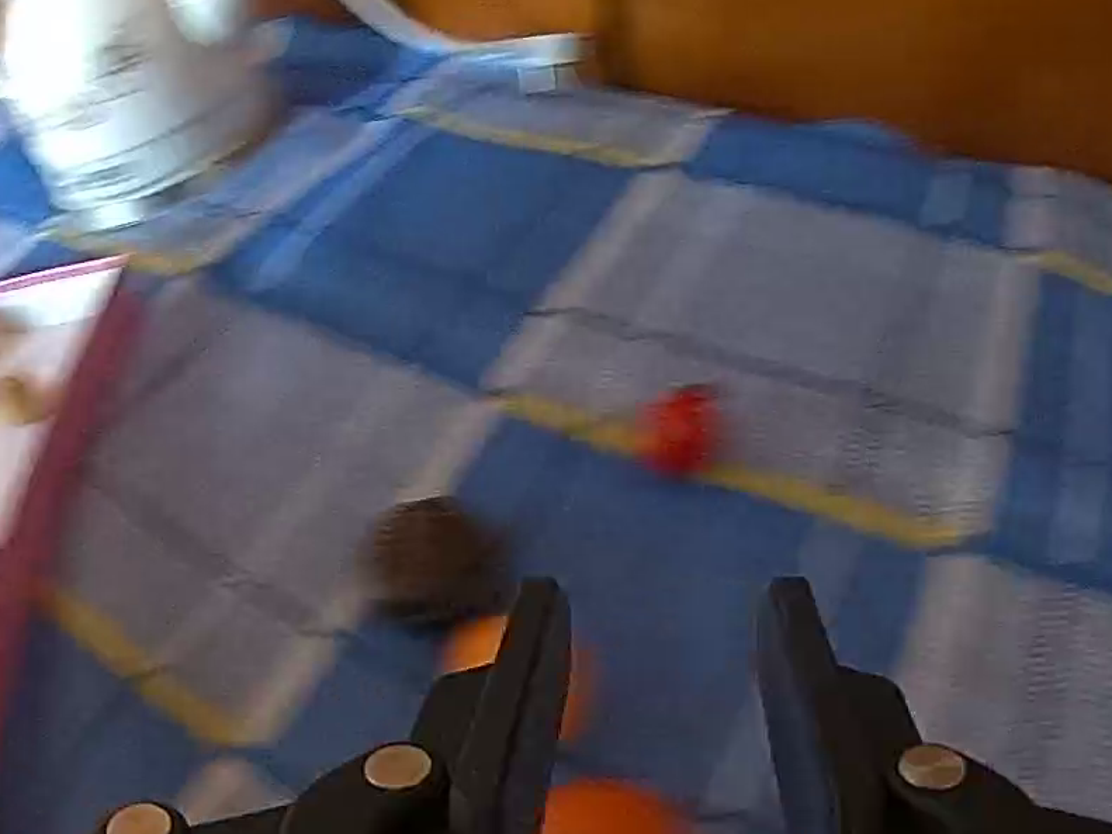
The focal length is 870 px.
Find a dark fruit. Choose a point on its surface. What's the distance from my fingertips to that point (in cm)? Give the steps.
Where the fingertips would meet: at (669, 611), depth ~ 12.9 cm
Dark fruit: at (436, 561), depth ~ 24.3 cm
Ahead = object depth - fingertip depth = 24.3 - 12.9 = 11.4 cm
Right of the fingertips ~ -6.7 cm
Down from the fingertips ~ 1.9 cm
Total distance = sqrt(ahead**2 + right**2 + down**2) = sqrt(11.4**2 + (-6.7)**2 + 1.9**2) = 13.4 cm
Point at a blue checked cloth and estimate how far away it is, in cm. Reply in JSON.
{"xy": [1104, 516], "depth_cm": 26.6}
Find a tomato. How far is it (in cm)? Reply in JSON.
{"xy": [682, 428], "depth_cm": 27.8}
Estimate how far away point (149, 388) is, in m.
0.32
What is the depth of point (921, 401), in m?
0.30
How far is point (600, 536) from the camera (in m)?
0.27
